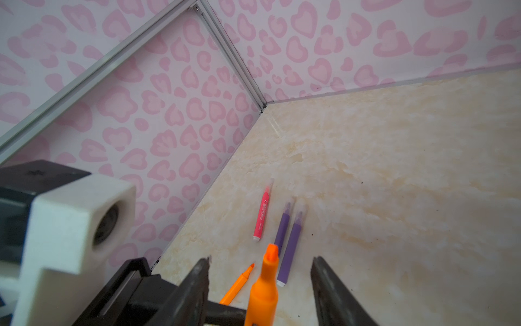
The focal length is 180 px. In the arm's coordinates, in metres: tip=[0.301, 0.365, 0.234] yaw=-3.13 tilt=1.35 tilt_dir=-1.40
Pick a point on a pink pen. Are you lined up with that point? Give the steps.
Pink pen: at (261, 214)
Where the gripper would land if it went straight down: (257, 268)
Offset right in the picture ≈ -0.125 m (measured parallel to the ground, though from here the point appears right of the landing spot)
Offset up in the picture ≈ 0.189 m
Picture right, in the arm's axes = (cos(yaw), sin(yaw)) = (cos(-3.13), sin(-3.13)) = (-1.000, -0.012)
Picture up, in the arm's axes = (-sin(yaw), cos(yaw)) = (0.012, -1.000)
Move = offset right * picture right + offset up * picture up = -0.125 * (-1.000, -0.012) + 0.189 * (0.012, -1.000) = (0.127, -0.188) m
New position = tip + move = (0.301, 0.365) + (0.127, -0.188) = (0.428, 0.177) m
Distance to move = sqrt(0.127^2 + (-0.188)^2) = 0.227 m
Lined up (within 0.02 m)? 0.227 >= 0.02, so no
